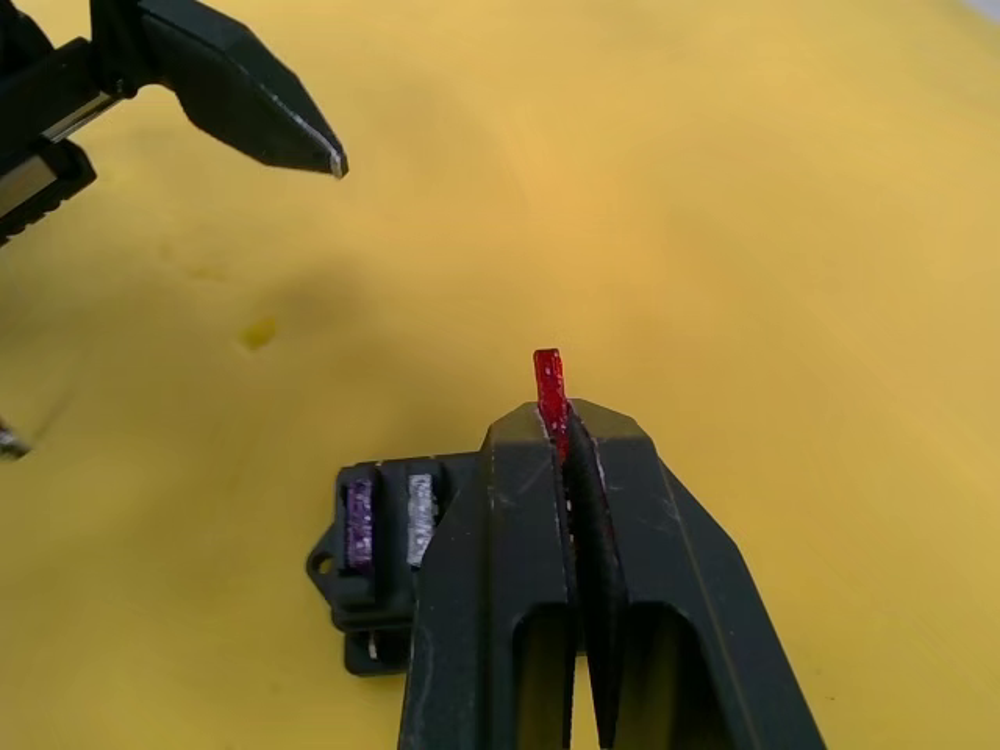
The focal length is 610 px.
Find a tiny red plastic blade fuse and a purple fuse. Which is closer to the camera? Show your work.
Tiny red plastic blade fuse: pixel (553, 407), depth ≈ 9.4 cm
Purple fuse: pixel (360, 491), depth ≈ 13.4 cm
Compare the depths: 9.4 < 13.4
Closer: tiny red plastic blade fuse
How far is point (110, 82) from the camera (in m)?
0.140
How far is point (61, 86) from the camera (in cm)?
13.3
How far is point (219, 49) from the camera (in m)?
0.124
